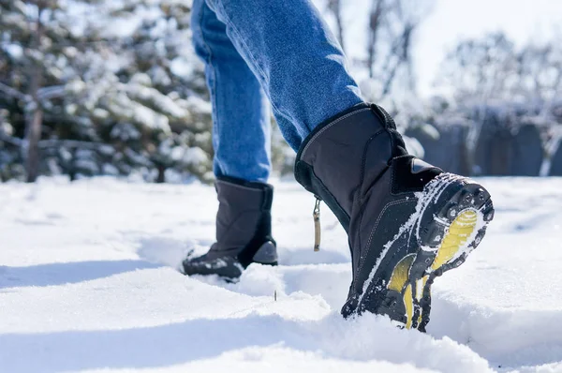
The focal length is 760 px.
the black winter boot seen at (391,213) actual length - 0.34m
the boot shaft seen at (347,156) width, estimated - 0.17m
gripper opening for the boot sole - 0.09m
